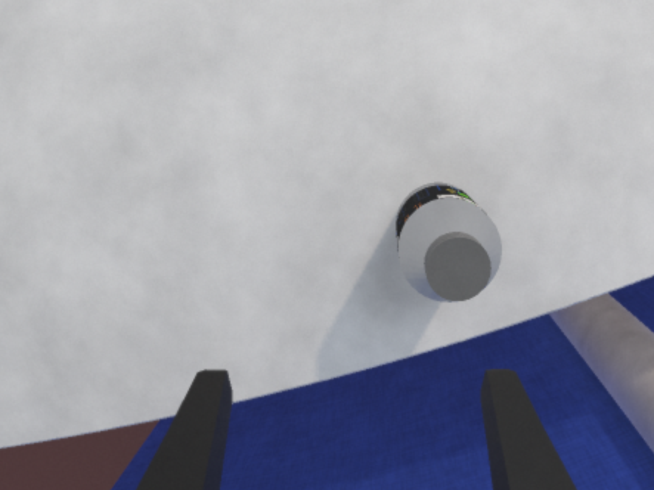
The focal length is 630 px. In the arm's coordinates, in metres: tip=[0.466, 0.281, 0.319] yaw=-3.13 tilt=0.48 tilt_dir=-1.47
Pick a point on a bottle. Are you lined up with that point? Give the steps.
Bottle: pixel (446, 244)
Going straight down, the gripper lands at: (374, 198)
Error right in the picture ≈ 0.034 m
Error up in the picture ≈ -0.004 m
Picture right, in the arm's axes = (cos(yaw), sin(yaw)) = (cos(-3.13), sin(-3.13)) = (-1.000, -0.012)
Picture up, in the arm's axes = (-sin(yaw), cos(yaw)) = (0.012, -1.000)
Move = error right × picture right + error up × picture up = 0.034 × (-1.000, -0.012) + (-0.004) × (0.012, -1.000) = (-0.034, 0.004) m
New position = tip + move = (0.466, 0.281) + (-0.034, 0.004) = (0.432, 0.285) m
Length of the move = √((-0.034)² + 0.004²) = 0.034 m
Lined up (within 0.02 m)? 0.034 ≥ 0.02, so no
